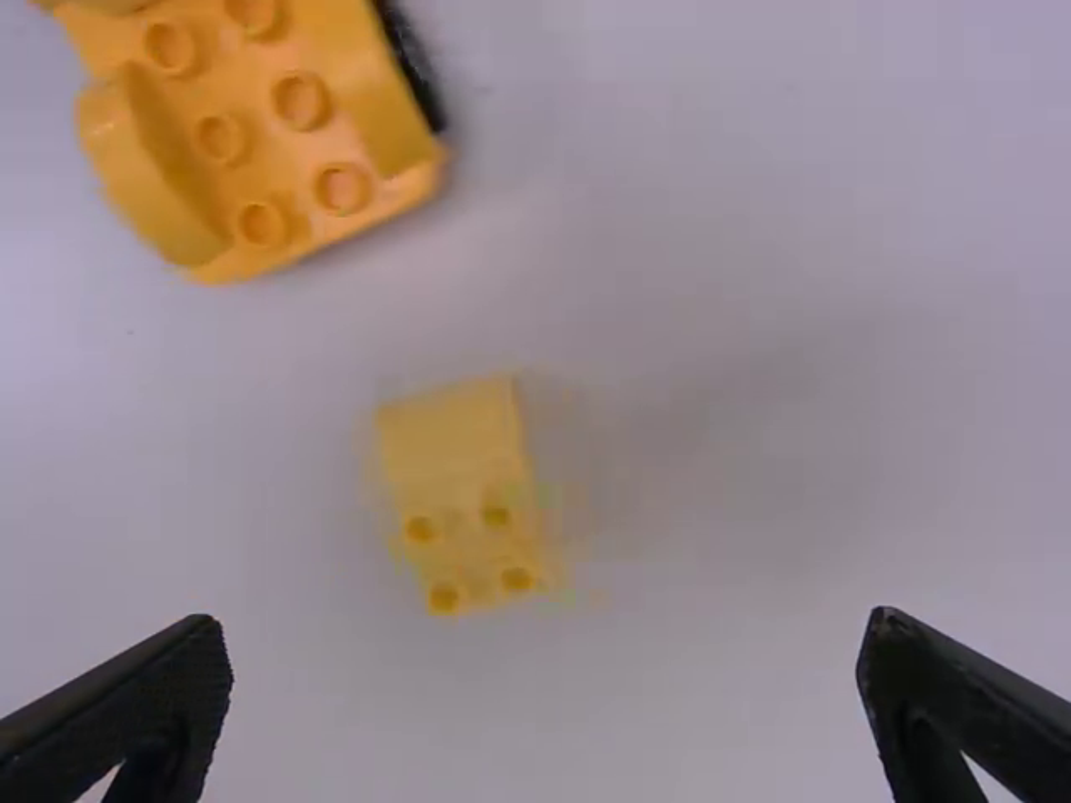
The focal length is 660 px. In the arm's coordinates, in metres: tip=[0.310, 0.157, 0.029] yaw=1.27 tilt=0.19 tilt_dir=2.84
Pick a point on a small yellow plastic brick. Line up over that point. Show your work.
Small yellow plastic brick: pixel (456, 492)
Where the gripper would land: (542, 514)
Offset right in the picture ≈ -0.018 m
Offset up in the picture ≈ 0.006 m
Picture right, in the arm's axes = (cos(yaw), sin(yaw)) = (cos(1.27), sin(1.27)) = (0.296, 0.955)
Picture up, in the arm's axes = (-sin(yaw), cos(yaw)) = (-0.955, 0.296)
Move = offset right * picture right + offset up * picture up = -0.018 * (0.296, 0.955) + 0.006 * (-0.955, 0.296) = (-0.011, -0.015) m
Goal = tip + move = (0.310, 0.157) + (-0.011, -0.015) = (0.299, 0.142) m
Distance to move = sqrt((-0.011)^2 + (-0.015)^2) = 0.019 m
Lined up before the move (within 0.02 m)? 0.019 < 0.02, so yes
